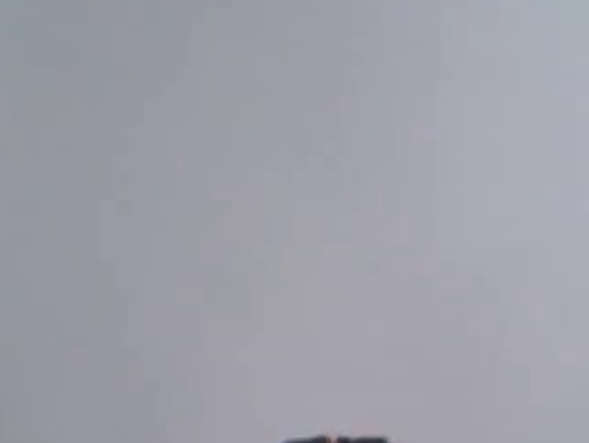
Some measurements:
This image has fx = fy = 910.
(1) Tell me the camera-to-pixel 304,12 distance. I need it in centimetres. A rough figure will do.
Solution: About 47 centimeters.
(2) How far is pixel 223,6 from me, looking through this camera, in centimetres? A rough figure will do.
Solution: Estimated at 47 centimeters.
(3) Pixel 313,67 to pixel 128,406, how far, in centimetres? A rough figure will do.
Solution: Around 20 centimeters, point to point.
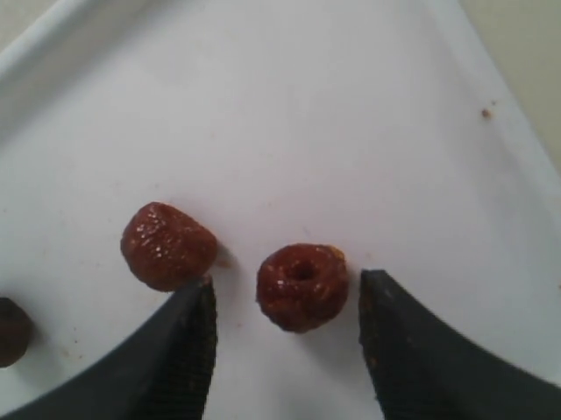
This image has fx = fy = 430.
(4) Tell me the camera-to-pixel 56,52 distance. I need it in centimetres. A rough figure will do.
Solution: About 15 centimeters.
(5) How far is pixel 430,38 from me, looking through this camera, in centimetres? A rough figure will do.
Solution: Estimated at 12 centimeters.
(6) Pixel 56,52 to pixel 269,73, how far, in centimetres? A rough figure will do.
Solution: Around 8 centimeters, point to point.
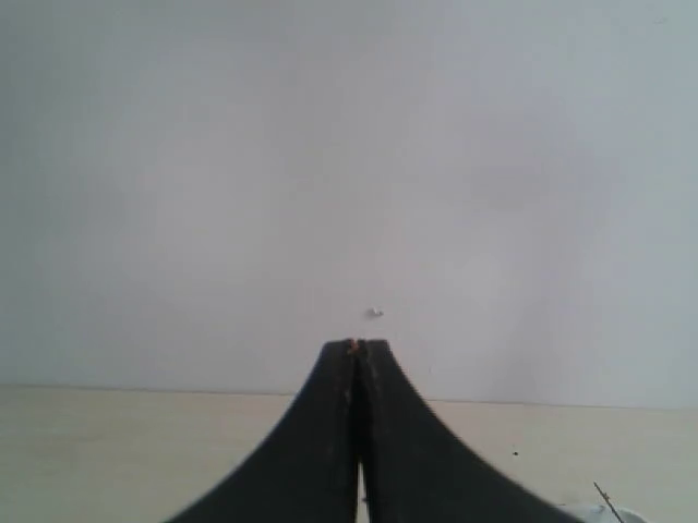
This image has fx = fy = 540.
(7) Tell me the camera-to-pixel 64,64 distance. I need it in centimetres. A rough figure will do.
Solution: About 56 centimeters.
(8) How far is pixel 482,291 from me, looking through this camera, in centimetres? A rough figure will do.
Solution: Estimated at 70 centimeters.
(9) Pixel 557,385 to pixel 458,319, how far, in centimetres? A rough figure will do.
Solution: Around 19 centimeters, point to point.
